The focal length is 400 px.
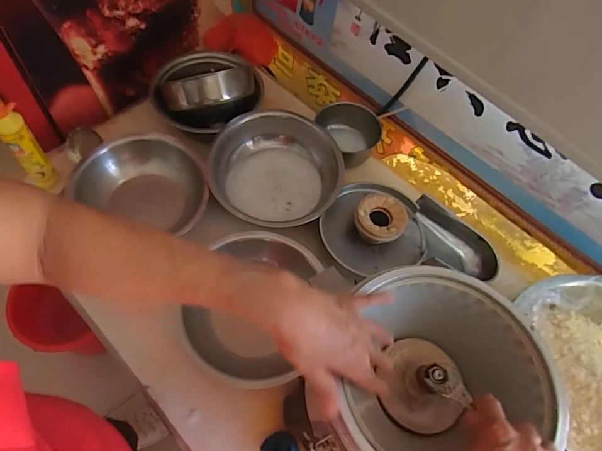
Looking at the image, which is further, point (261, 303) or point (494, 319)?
point (494, 319)

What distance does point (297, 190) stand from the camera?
3.333ft

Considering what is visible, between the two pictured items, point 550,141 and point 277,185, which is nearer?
point 550,141

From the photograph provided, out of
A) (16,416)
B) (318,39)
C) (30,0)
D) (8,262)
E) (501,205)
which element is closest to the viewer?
(16,416)

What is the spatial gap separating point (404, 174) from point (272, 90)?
46.4 cm

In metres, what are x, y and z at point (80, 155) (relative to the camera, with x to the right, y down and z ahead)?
(-0.543, -0.173, 0.934)

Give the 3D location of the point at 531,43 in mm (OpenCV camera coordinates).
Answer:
(430, -342, 793)

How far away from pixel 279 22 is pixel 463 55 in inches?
22.06

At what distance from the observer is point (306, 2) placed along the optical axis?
1.03m

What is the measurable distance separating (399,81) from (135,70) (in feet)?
2.25

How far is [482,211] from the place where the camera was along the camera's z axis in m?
1.04

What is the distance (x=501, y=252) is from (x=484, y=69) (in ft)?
1.48

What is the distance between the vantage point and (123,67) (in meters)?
1.02

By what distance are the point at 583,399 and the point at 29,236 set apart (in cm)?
92.1

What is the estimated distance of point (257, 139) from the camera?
101.1 centimetres

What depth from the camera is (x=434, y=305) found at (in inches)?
18.96

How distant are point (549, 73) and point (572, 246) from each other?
0.38 m

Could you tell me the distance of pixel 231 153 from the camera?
966mm

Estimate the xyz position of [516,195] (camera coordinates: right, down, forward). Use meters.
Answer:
(0.484, -0.068, 0.947)

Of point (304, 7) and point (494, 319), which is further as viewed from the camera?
point (304, 7)

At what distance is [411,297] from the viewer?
1.584 feet

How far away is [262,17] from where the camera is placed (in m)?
1.22

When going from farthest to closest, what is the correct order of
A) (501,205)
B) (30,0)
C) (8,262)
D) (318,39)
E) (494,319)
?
(318,39) > (501,205) > (30,0) > (494,319) > (8,262)
